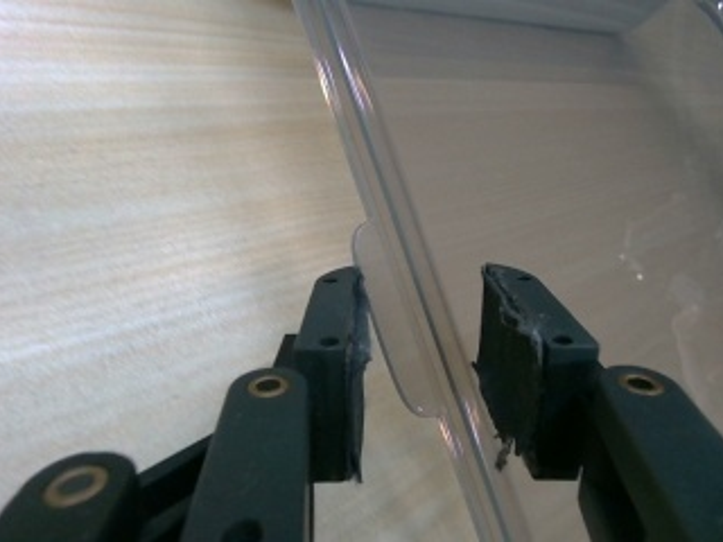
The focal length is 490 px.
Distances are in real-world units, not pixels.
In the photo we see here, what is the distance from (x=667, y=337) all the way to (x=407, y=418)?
0.154m

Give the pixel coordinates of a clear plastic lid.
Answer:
(606,226)

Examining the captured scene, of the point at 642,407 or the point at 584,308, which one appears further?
the point at 584,308

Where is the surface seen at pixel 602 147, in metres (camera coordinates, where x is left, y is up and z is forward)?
(-0.124, 0.063, 0.246)

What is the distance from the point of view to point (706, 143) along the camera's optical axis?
0.314 meters

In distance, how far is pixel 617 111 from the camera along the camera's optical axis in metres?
0.272

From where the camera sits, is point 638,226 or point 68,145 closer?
point 68,145

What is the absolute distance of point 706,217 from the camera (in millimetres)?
267

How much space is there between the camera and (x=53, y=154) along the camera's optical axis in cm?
11.4

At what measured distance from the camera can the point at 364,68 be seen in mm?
178

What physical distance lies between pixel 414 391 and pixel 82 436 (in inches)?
2.65

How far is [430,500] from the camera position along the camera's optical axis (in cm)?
10.9

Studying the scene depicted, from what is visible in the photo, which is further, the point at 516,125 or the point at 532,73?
the point at 532,73

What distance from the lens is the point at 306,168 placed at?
14.8 cm

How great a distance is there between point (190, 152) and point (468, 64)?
0.139 m

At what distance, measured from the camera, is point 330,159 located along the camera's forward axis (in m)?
0.151

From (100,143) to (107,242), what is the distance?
2.7 centimetres

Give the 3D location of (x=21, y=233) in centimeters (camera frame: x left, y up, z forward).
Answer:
(7.0, 0.8, 10.4)
